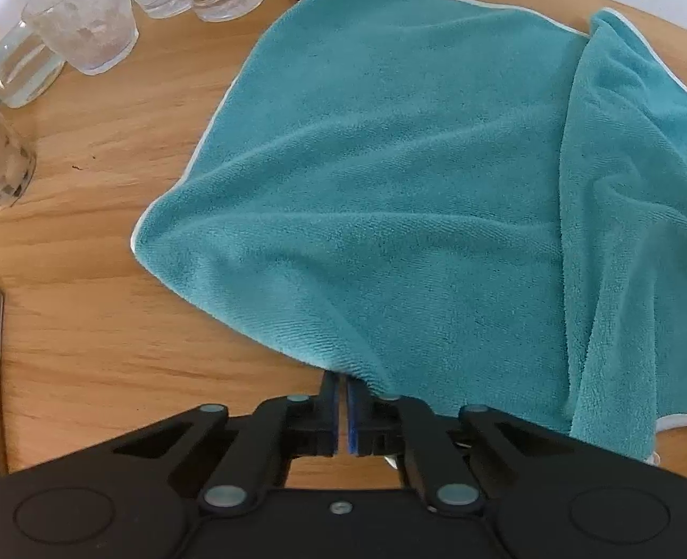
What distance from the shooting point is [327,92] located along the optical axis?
0.214 m

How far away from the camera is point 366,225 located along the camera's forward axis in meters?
0.183

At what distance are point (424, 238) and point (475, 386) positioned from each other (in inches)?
2.85

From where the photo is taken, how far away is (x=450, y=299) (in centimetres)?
17.9

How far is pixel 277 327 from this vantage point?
6.29 inches

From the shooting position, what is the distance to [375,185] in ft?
0.645

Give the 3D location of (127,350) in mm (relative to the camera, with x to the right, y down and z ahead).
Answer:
(-114, 37, 185)

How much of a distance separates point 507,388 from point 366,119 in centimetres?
15.6

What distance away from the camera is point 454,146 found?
20.0cm

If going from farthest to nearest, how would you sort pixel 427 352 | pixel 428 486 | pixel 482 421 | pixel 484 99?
pixel 484 99, pixel 427 352, pixel 482 421, pixel 428 486

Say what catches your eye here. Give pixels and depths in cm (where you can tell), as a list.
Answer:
- teal towel (422,173): 19.7 cm
- capped jar (9,57)
- round wooden table (93,342): 18.7 cm

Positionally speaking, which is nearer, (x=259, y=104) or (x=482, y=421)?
(x=482, y=421)

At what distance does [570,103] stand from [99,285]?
0.984 feet

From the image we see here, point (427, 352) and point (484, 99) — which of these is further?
point (484, 99)

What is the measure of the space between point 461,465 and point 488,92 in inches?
8.46

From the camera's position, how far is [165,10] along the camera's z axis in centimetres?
24.9

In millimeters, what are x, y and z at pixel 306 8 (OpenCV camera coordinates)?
(-25, -181, 221)

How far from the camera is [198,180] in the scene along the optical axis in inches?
7.60
